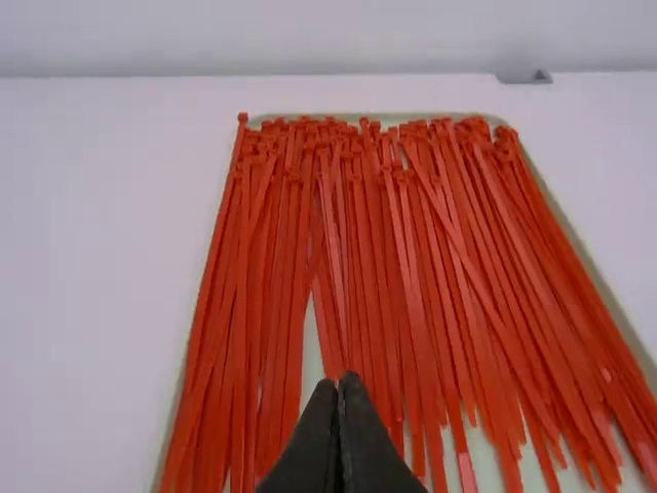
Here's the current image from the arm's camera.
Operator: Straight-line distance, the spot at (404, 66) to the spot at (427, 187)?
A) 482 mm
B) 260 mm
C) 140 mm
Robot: B
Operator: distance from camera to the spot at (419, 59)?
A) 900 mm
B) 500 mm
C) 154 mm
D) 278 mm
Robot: B
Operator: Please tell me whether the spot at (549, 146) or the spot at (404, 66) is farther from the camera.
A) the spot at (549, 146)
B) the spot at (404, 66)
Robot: B
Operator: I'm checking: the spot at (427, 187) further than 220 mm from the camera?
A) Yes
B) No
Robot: A
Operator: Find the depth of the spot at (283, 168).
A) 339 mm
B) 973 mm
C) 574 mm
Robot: A
